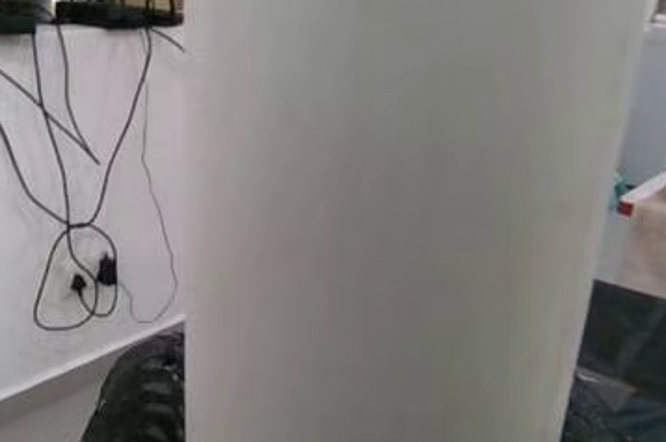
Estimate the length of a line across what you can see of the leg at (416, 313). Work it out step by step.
True size ~ 3.1 cm
Edges: (188, 313), (585, 313)
Size in pixels = 585 - 188 = 397 px
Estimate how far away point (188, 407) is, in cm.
6.4
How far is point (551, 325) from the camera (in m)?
0.056
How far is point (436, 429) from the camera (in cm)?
5.5
